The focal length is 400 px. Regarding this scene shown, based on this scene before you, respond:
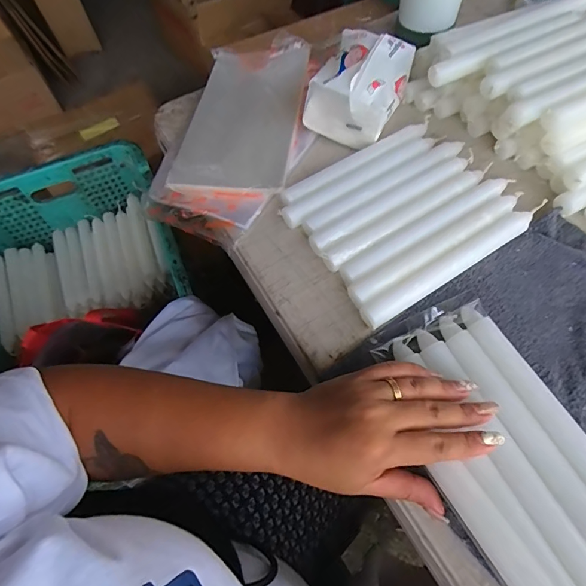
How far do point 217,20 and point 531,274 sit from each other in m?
1.139

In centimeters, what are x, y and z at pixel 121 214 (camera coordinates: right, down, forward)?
(-34.0, -15.5, 79.3)

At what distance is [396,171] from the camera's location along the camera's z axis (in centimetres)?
42.3

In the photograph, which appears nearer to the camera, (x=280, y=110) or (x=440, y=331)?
(x=440, y=331)

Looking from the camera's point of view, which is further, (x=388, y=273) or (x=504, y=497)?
(x=388, y=273)

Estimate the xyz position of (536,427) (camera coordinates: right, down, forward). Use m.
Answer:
(0.165, 0.091, 0.271)

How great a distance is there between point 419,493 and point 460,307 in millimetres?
151

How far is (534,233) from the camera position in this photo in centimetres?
38.3

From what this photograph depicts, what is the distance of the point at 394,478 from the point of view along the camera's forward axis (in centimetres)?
27.3

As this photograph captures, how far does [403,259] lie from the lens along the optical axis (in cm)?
36.5

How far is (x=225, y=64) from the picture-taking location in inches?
21.21

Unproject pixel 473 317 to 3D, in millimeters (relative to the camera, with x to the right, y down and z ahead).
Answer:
(149, 20, 330)

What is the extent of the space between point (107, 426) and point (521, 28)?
1.863 ft

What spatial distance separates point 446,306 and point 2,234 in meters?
0.823

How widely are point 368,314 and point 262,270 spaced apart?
0.380 feet

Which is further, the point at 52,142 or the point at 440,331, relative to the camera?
the point at 52,142

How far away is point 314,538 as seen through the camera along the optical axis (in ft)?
1.396

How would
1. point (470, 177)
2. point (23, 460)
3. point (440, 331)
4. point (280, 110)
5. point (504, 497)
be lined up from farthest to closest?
point (280, 110) > point (470, 177) > point (440, 331) > point (504, 497) > point (23, 460)

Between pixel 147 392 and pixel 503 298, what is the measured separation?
0.309m

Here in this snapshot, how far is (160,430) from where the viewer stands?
0.291m

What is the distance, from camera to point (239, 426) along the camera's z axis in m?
0.281

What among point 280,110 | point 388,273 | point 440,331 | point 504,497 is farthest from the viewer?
point 280,110

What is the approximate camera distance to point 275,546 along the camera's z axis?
0.396 meters
